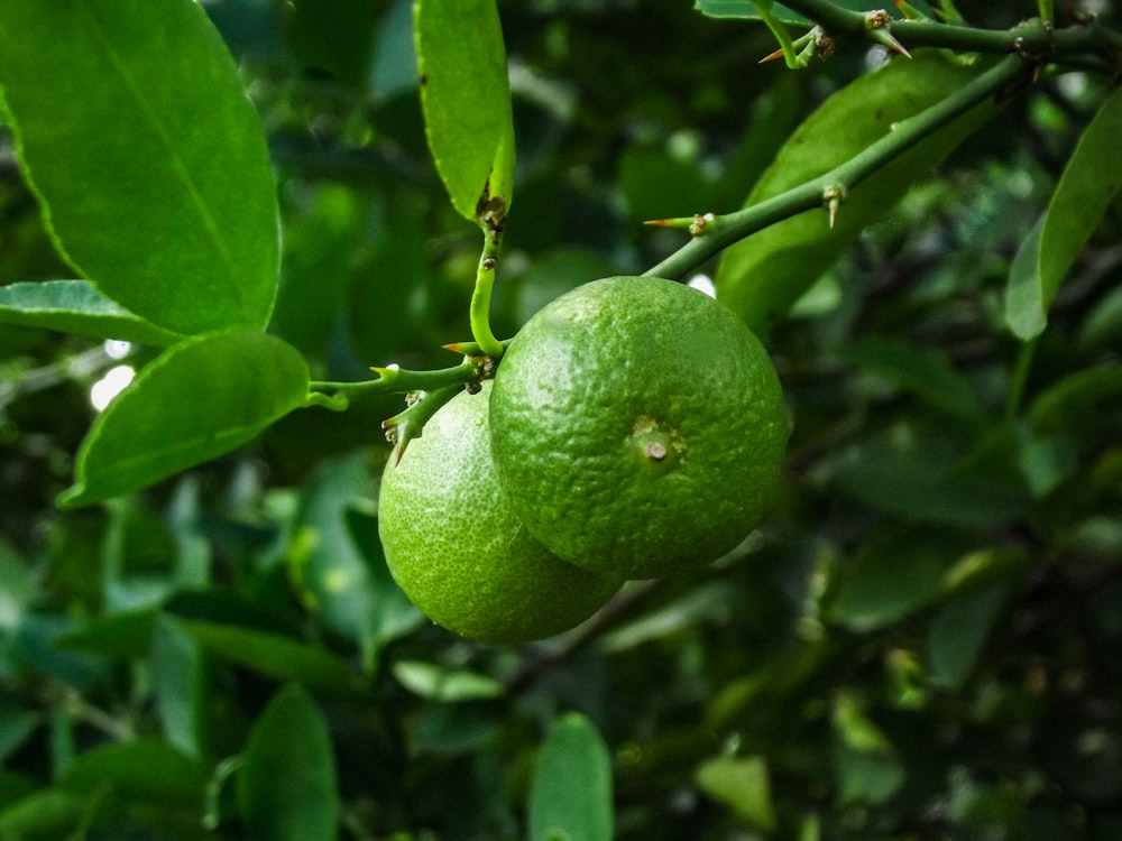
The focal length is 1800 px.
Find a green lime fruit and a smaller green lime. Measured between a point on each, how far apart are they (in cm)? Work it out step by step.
Green lime fruit: pixel (638, 427), depth ≈ 28.1 cm
Smaller green lime: pixel (475, 538), depth ≈ 29.9 cm
Offset across the image ≈ 3.2 cm
Depth offset = 29.9 - 28.1 = 1.8 cm
Distance = sqrt(offset across the image^2 + depth offset^2) = sqrt(3.2^2 + 1.8^2) = 3.7 cm
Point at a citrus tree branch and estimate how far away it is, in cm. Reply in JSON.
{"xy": [836, 176], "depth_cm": 31.1}
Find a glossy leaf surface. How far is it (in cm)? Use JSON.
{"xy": [189, 412], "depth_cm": 26.2}
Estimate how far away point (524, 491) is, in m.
0.29
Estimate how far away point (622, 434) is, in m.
0.28
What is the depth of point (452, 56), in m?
0.27
